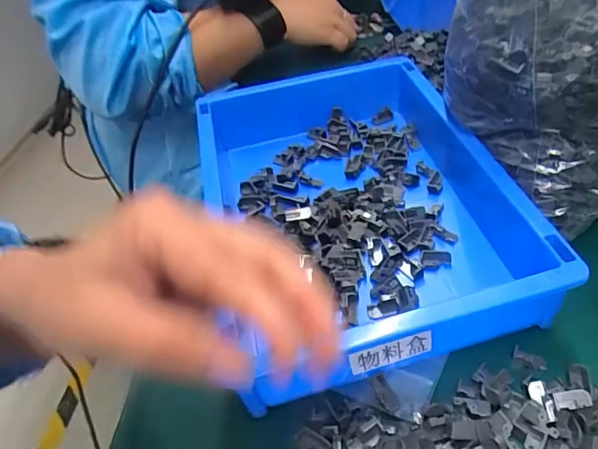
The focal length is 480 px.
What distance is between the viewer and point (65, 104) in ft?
3.164

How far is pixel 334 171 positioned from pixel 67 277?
0.279 m

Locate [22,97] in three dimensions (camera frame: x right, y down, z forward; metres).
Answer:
(-0.571, -0.265, 1.104)

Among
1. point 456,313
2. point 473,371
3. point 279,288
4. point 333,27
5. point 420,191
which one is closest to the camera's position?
point 279,288

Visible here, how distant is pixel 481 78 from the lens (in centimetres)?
30.7

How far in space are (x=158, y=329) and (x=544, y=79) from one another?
259 mm

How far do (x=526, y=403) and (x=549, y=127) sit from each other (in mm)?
178

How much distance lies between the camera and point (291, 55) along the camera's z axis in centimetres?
61.4

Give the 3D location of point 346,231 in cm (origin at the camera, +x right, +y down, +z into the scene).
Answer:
(3.8, 0.5, 36.8)

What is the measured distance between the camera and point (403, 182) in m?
0.404

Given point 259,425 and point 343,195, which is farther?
point 343,195

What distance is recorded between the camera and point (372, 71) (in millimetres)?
466

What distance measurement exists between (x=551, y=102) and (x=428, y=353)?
0.574ft

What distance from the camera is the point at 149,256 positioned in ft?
0.591

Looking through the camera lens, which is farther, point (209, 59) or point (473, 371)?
point (209, 59)

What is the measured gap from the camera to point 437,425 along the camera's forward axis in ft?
0.852

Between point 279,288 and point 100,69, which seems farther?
point 100,69

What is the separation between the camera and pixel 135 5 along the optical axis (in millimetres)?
538

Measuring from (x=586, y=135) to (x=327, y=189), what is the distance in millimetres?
207

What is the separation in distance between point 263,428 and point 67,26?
44.3 centimetres

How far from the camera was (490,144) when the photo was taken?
1.124 ft

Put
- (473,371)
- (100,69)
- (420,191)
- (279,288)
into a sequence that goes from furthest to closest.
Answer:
(100,69) → (420,191) → (473,371) → (279,288)

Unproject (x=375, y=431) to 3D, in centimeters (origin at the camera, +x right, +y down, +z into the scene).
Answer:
(4.3, 11.6, 26.1)
